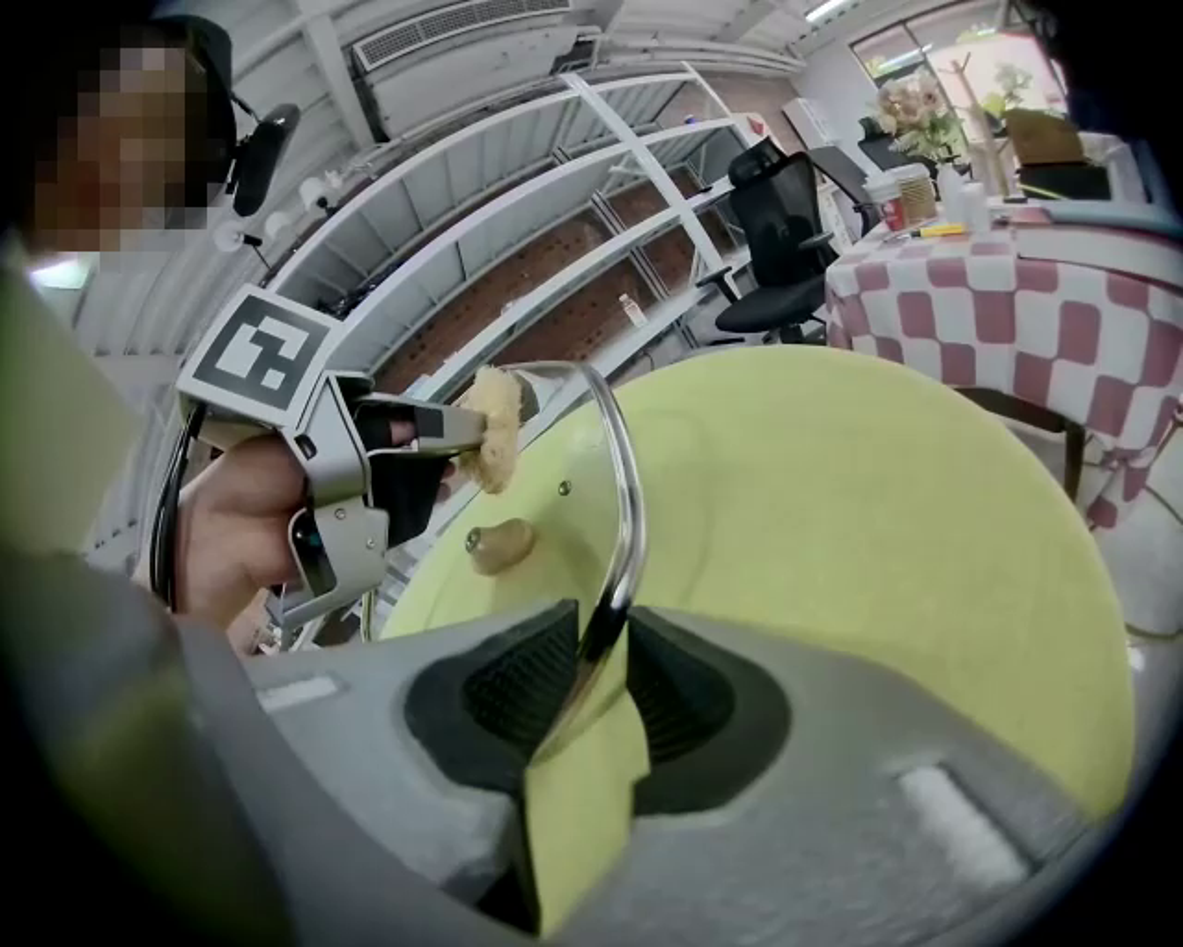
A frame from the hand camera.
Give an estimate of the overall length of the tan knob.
Around 0.056 m
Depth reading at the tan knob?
Around 0.211 m
